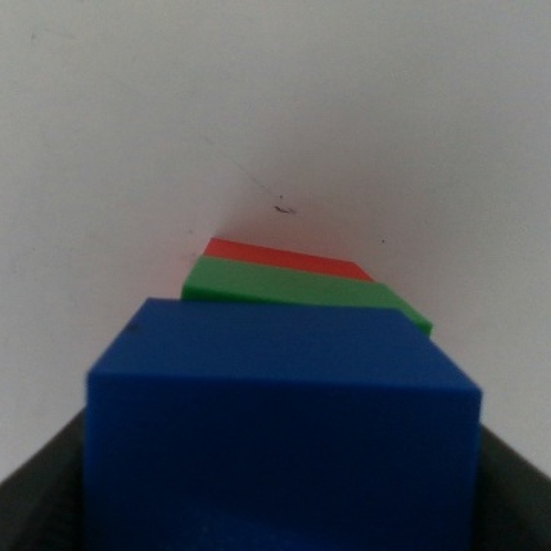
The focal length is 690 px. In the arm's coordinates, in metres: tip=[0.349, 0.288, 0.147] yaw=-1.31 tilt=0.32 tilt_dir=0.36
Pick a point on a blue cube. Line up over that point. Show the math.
Blue cube: pixel (285, 414)
Spot straight below the gripper: (263, 465)
Error right in the picture ≈ 0.002 m
Error up in the picture ≈ 0.016 m
Picture right, in the arm's axes = (cos(yaw), sin(yaw)) = (cos(-1.31), sin(-1.31)) = (0.258, -0.966)
Picture up, in the arm's axes = (-sin(yaw), cos(yaw)) = (0.966, 0.258)
Move = error right × picture right + error up × picture up = 0.002 × (0.258, -0.966) + 0.016 × (0.966, 0.258) = (0.016, 0.002) m
Goal = tip + move = (0.349, 0.288) + (0.016, 0.002) = (0.365, 0.290) m
Length of the move = √(0.016² + 0.002²) = 0.016 m
Lined up before moving (within 0.02 m)? 0.016 < 0.02, so yes
